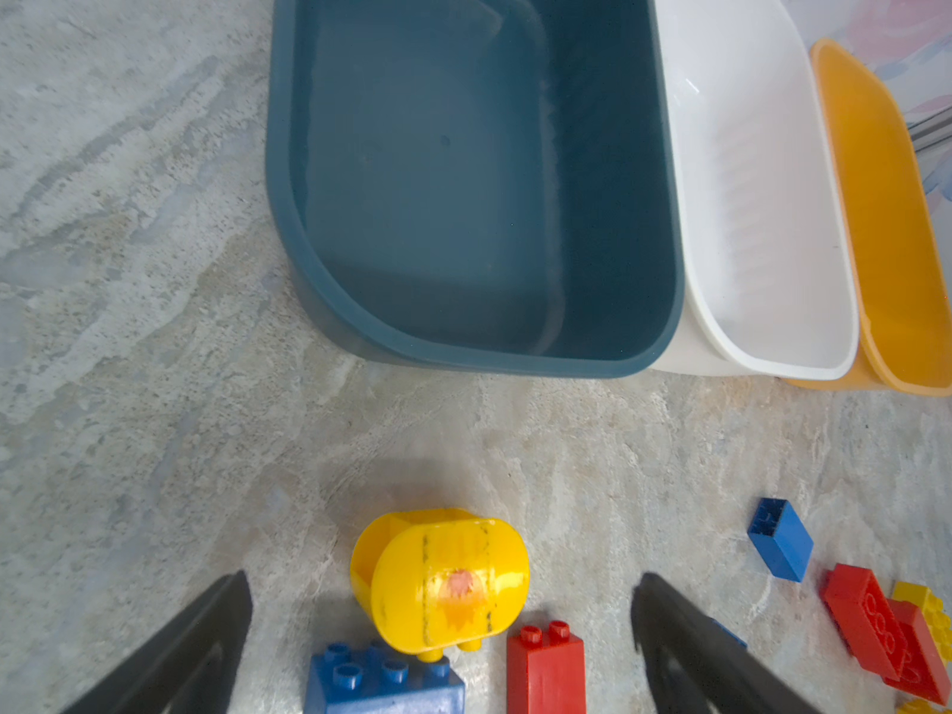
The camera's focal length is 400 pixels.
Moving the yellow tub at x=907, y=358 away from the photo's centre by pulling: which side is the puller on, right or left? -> right
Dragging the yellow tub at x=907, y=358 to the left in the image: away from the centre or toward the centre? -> toward the centre
